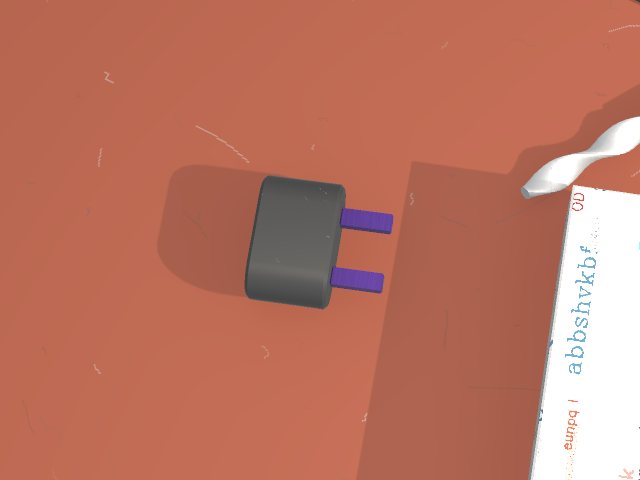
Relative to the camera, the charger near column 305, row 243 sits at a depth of 56.0 centimetres.
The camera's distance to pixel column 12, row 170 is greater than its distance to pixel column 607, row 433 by 8.3 centimetres.
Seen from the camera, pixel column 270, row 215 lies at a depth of 56.4 centimetres.
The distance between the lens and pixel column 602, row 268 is 53.5 centimetres.
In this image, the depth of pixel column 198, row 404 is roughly 56.9 centimetres.
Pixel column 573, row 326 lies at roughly 53.0 centimetres from the camera.
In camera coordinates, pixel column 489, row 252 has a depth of 57.8 centimetres.
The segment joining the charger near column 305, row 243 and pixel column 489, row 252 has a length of 6.8 centimetres.
